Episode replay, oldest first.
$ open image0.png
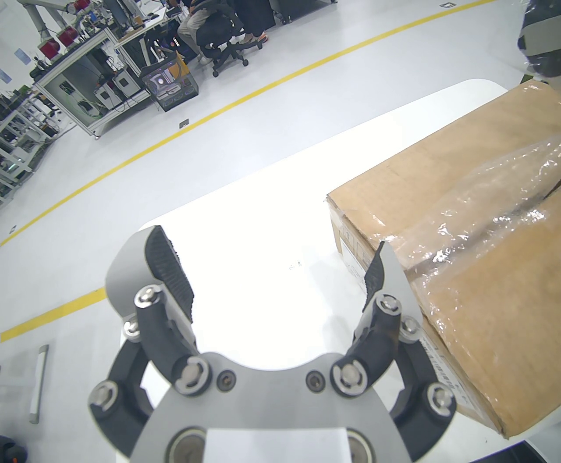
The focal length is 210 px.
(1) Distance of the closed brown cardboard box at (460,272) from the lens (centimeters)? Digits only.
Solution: 16
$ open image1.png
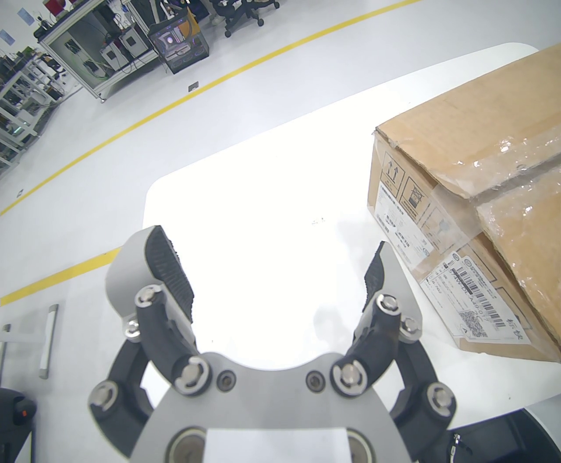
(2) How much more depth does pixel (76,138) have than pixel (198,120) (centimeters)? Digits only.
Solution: 66
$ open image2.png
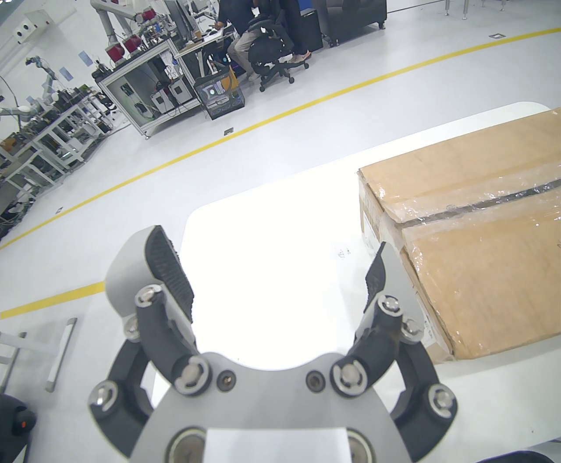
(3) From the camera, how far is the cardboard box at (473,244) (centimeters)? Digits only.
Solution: 19
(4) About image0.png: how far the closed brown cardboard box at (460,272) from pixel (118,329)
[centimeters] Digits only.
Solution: 155
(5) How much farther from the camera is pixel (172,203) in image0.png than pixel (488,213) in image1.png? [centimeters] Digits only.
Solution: 141
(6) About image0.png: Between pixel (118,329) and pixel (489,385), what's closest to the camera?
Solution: pixel (489,385)
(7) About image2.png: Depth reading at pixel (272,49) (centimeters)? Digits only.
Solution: 237
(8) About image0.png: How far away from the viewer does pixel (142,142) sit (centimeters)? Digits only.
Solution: 219
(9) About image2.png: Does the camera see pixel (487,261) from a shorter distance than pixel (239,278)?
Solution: Yes.
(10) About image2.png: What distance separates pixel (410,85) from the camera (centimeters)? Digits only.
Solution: 171
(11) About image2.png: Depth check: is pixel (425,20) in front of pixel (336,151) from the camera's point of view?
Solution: No.
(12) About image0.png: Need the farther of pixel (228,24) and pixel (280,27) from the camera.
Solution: pixel (280,27)
